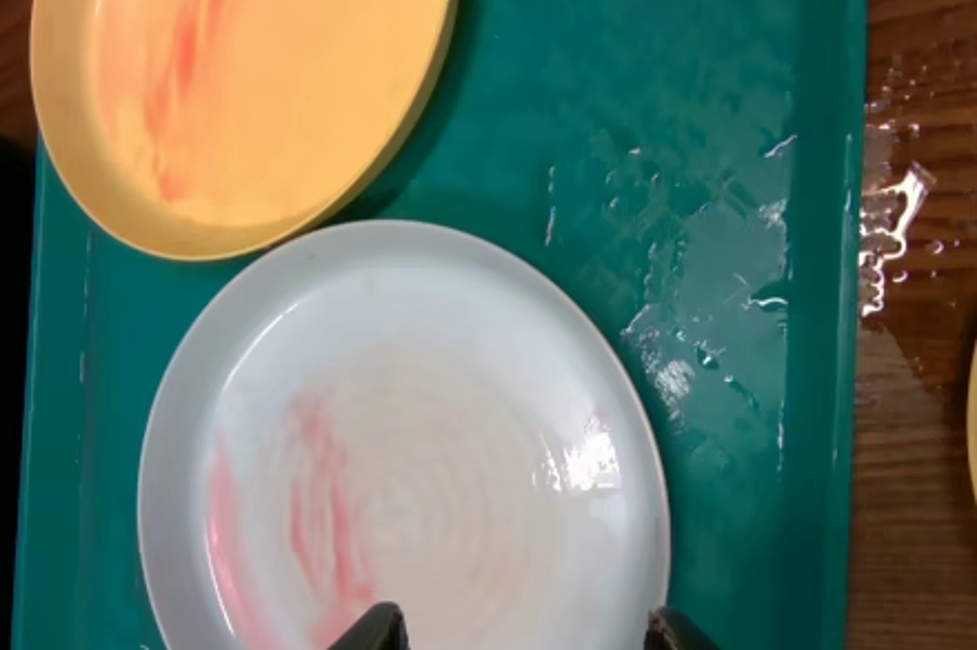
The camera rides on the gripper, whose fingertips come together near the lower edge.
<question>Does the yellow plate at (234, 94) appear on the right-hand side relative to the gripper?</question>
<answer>No.</answer>
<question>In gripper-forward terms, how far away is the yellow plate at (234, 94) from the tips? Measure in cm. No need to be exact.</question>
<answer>The remaining forward travel before the fingers are even with the yellow plate at (234, 94) is 21 centimetres.</answer>
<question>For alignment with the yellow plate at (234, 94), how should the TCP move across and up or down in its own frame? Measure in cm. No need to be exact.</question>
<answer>To center the yellow plate at (234, 94) on the tool axis, the gripper moves 11 centimetres left and 6 centimetres up.</answer>
